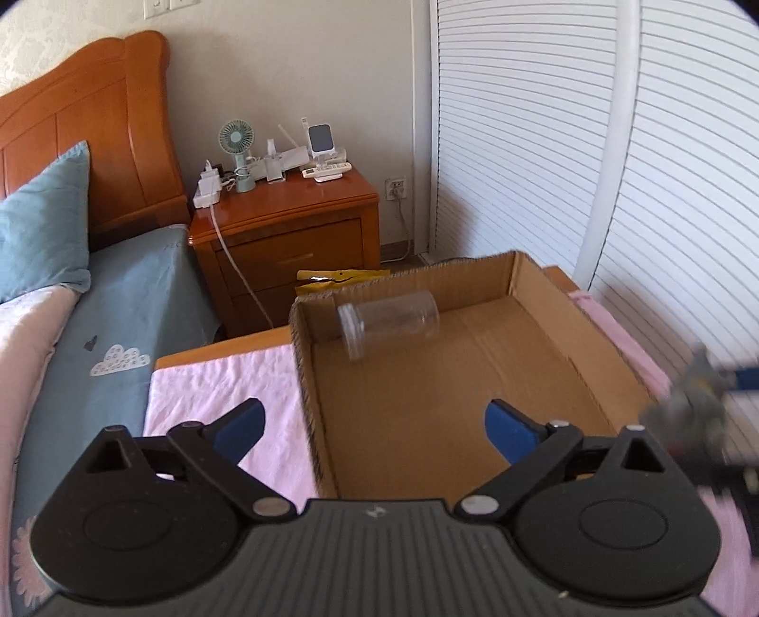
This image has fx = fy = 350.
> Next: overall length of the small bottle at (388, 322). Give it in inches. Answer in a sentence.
Taking its longest dimension, the small bottle at (388, 322) measures about 3.7 inches.
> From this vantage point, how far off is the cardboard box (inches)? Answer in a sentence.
The camera sees the cardboard box at a depth of 11.2 inches.
